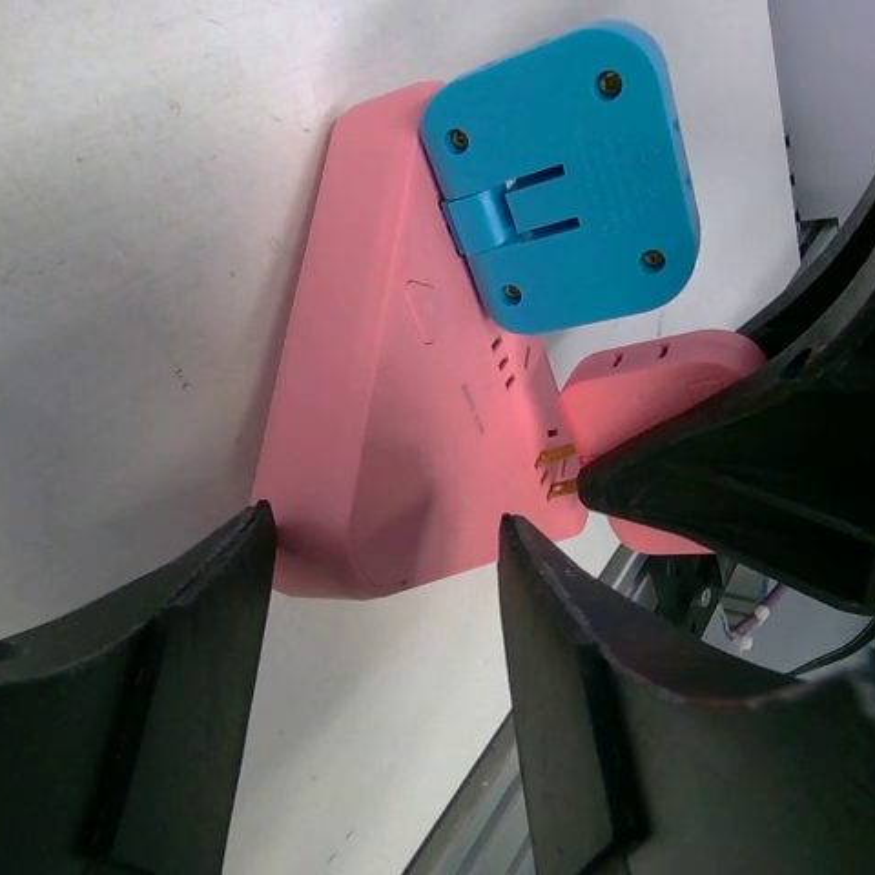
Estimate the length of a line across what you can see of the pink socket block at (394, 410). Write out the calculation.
Real span ≈ 10.8 cm
Edge pixels: (324, 171), (443, 577)
Apparent span = √((443 - 324)² + (577 - 171)²) = 423 px
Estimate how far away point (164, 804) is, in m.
0.084
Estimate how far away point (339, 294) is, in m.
0.169
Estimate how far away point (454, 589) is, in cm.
24.9
